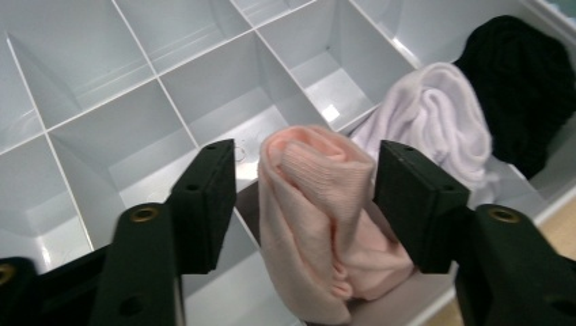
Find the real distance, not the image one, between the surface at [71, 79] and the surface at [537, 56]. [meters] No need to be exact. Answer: 0.29 m
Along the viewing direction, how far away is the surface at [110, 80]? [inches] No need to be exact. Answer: 9 in
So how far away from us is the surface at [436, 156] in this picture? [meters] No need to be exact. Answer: 0.13 m
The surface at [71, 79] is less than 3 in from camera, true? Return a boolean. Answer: False
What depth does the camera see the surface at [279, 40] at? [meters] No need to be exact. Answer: 0.19 m
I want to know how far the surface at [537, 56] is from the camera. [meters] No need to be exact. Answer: 0.15 m
